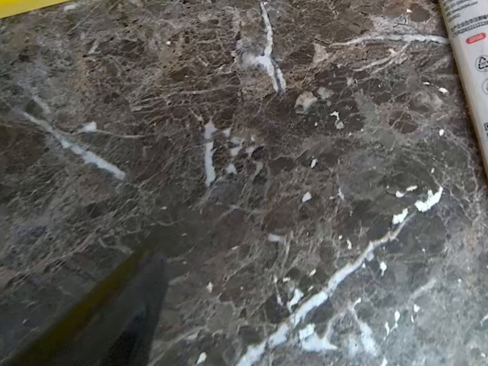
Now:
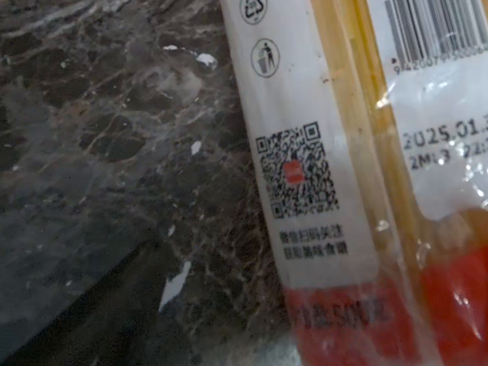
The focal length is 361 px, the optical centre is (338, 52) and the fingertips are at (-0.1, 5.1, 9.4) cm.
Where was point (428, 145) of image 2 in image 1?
out of view
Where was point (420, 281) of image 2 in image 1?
out of view
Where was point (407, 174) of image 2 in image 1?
out of view
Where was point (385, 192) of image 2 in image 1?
out of view
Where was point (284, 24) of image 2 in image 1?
out of view
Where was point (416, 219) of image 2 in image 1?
out of view
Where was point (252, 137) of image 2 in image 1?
[481, 123]
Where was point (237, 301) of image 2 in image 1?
[466, 211]
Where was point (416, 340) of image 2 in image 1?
out of view
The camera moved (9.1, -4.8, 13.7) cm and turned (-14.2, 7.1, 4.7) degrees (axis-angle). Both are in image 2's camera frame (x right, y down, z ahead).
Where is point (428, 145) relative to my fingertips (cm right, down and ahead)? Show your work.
Same point in image 1: out of view, so can't triangulate
Depth by eye ≈ 9.8 cm
Right of the camera ≈ 2.4 cm
Down from the camera ≈ 2.3 cm
From the fingertips = (right, down, depth) - fingertips = (2.4, 2.3, 9.8) - (-0.1, 5.1, 9.4) = (2.5, -2.8, 0.4) cm
Between the fingers? no
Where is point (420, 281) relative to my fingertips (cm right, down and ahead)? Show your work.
Same point in image 1: out of view, so can't triangulate
Depth by eye ≈ 9.3 cm
Right of the camera ≈ 2.2 cm
Down from the camera ≈ 5.5 cm
From the fingertips = (right, down, depth) - fingertips = (2.2, 5.5, 9.3) - (-0.1, 5.1, 9.4) = (2.3, 0.4, -0.1) cm
Between the fingers? maybe
